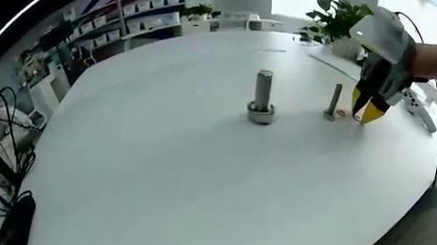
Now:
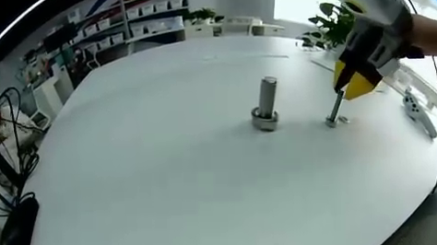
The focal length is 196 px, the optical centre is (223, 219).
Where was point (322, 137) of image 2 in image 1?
[319, 130]
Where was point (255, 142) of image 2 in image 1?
[253, 135]
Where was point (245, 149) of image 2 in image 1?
[242, 143]
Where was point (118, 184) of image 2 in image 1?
[114, 181]
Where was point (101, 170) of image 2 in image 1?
[98, 167]
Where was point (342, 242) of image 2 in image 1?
[341, 236]
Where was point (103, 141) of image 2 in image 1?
[99, 138]
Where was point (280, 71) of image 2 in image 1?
[277, 64]
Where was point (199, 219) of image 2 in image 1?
[196, 214]
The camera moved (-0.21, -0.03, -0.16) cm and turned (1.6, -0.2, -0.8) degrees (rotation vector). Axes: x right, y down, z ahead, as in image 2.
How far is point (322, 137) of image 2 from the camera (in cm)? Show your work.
In image 1: (319, 130)
Lens distortion: too large to triangulate
Depth ~ 22.3 cm
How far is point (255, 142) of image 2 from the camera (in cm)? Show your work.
In image 1: (253, 135)
Lens distortion: too large to triangulate
Depth ~ 21.6 cm
